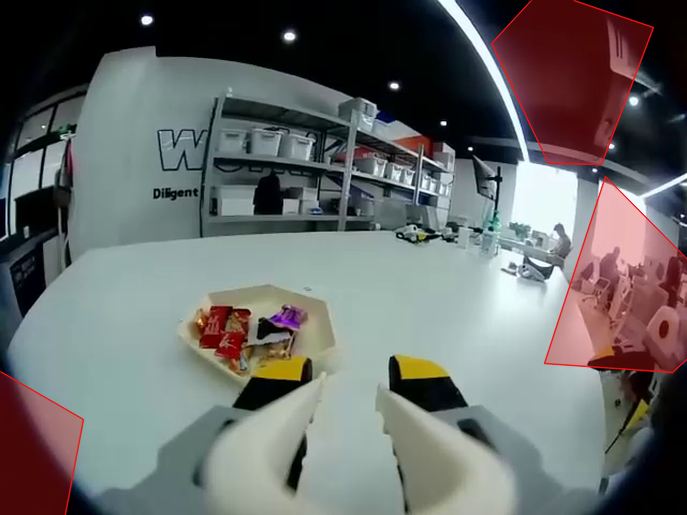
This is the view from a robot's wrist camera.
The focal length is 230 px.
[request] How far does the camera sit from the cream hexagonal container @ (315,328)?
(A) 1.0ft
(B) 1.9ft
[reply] (A)
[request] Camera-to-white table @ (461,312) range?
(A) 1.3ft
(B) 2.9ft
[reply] (A)
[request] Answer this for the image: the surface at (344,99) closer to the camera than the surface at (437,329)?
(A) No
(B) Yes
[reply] (A)
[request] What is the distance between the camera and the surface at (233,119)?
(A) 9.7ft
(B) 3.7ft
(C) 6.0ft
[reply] (C)
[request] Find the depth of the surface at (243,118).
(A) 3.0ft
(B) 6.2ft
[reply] (B)
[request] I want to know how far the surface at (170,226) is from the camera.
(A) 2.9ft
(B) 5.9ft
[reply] (B)
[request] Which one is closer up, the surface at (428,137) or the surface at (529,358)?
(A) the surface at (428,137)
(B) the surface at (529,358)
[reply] (B)
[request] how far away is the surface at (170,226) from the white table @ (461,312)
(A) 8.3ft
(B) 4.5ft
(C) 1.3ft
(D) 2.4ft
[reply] (A)
